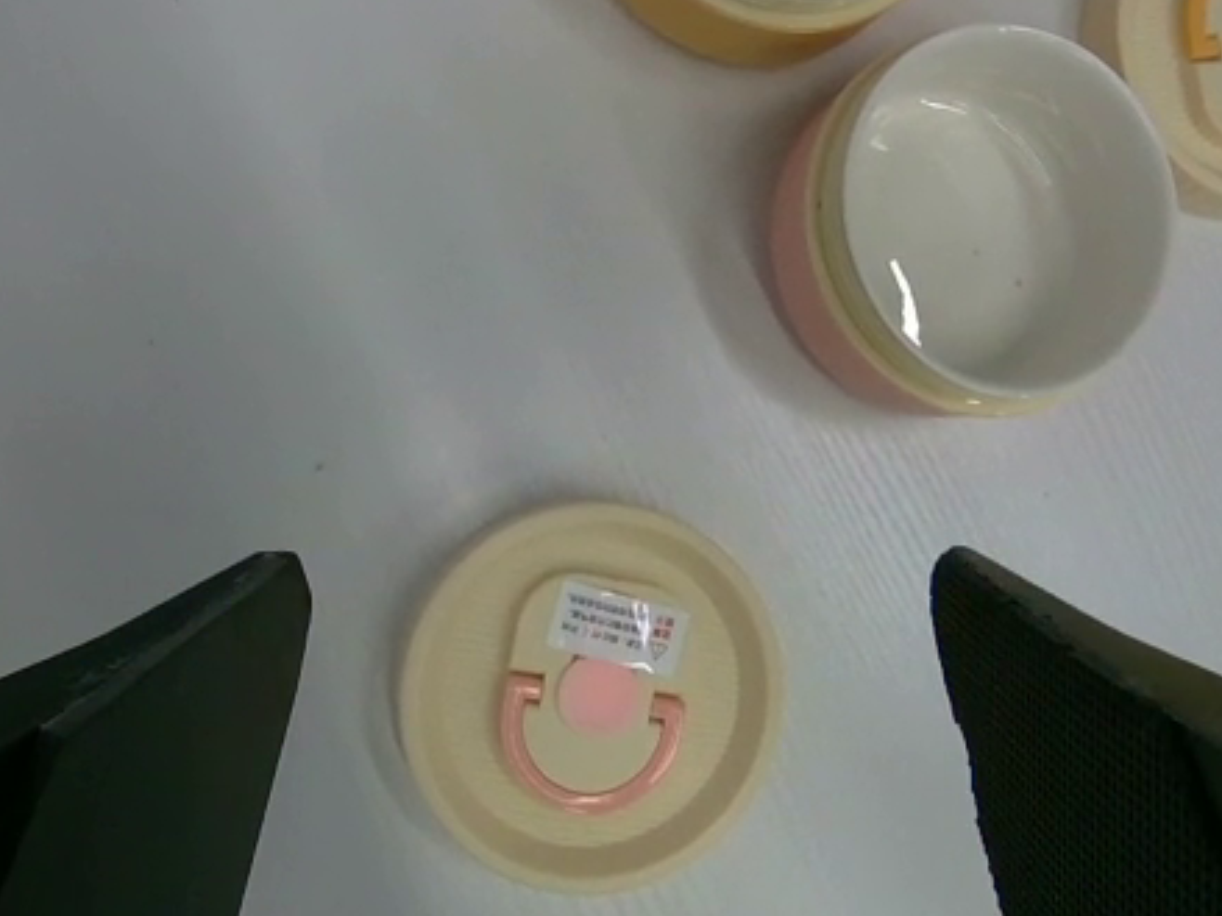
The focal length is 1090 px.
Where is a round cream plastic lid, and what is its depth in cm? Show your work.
Position in the image: (591, 680)
Endpoints: (501, 872), (676, 523)
Apparent span = sqrt((676 - 501)^2 + (872 - 523)^2) = 390 px
True span: about 11.3 cm
Depth = focal length * true span / apparent span = 1090 * 11.3 / 390 = 31.6 cm
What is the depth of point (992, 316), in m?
0.352
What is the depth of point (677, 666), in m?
0.328
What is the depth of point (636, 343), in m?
0.342
